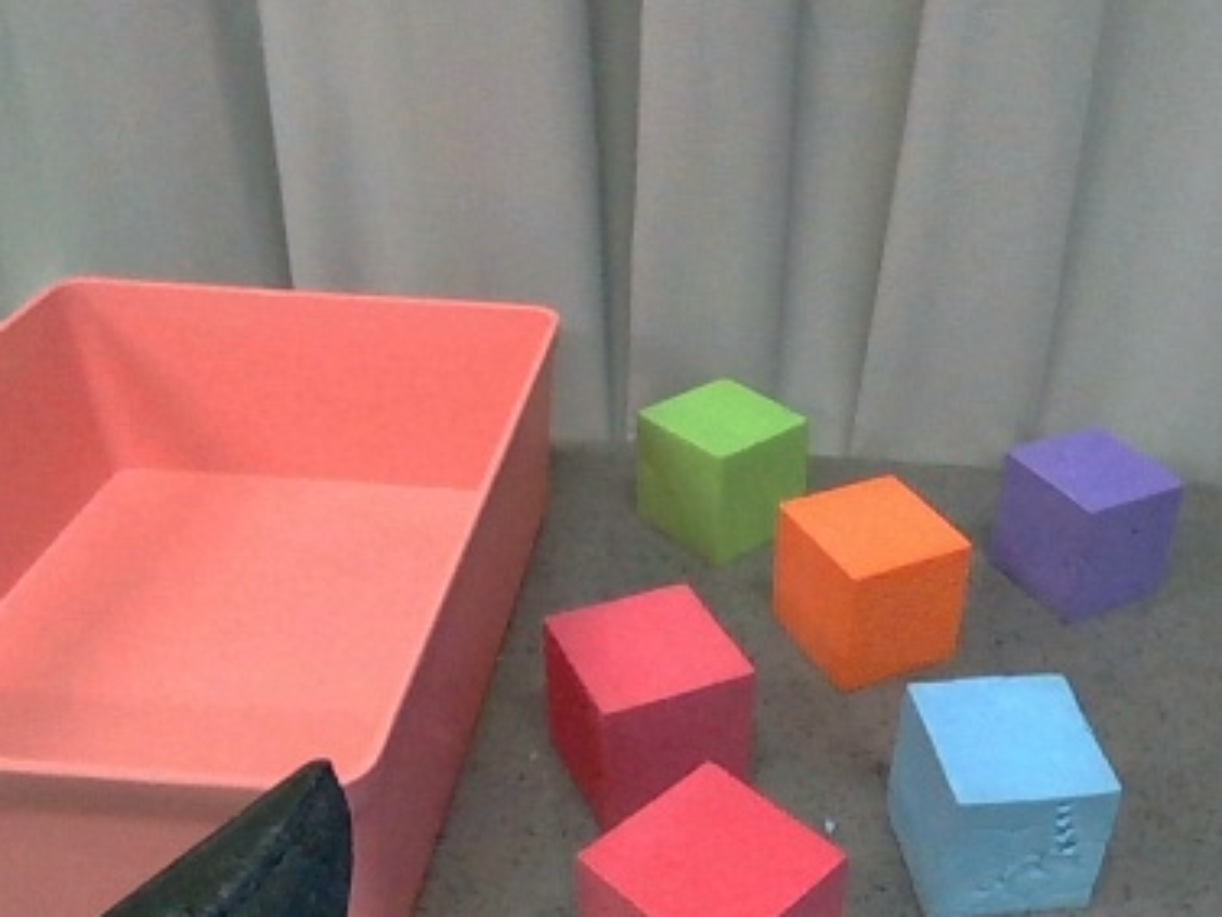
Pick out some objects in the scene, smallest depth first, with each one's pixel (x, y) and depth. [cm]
red cube: [645, 691]; 45.3 cm
orange cube: [869, 580]; 52.3 cm
purple cube: [1087, 521]; 57.8 cm
green cube: [716, 463]; 59.9 cm

